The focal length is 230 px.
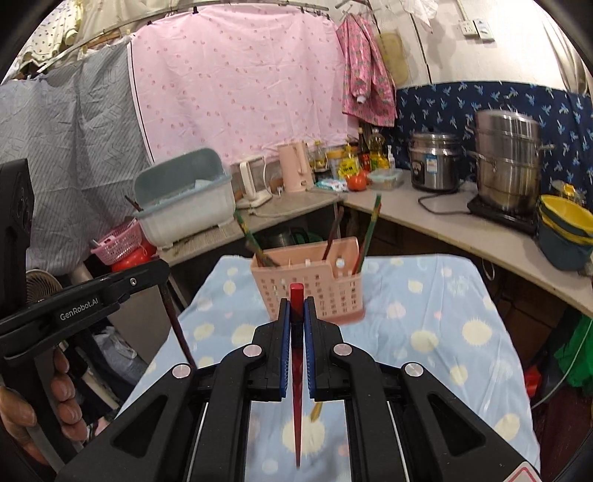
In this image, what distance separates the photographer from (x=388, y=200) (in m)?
0.859

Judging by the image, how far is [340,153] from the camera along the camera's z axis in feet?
3.687

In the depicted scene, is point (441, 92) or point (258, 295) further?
point (441, 92)

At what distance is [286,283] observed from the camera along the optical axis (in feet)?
1.252

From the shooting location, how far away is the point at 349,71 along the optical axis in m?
0.972

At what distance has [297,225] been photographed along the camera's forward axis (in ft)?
3.559

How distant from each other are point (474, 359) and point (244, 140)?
1163 mm

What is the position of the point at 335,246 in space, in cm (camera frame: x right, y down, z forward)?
(6.5, -0.6, 40.6)

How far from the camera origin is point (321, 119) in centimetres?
118.4

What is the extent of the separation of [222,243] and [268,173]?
54.8cm

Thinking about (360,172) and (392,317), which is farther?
(360,172)

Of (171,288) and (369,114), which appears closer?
(171,288)

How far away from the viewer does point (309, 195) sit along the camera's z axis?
39.53 inches

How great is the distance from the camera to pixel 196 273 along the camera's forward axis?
2.794 ft

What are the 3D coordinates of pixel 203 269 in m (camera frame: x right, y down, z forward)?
(-0.375, 0.079, 0.858)

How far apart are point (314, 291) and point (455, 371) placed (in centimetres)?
27.4

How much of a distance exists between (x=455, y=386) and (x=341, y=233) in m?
0.964
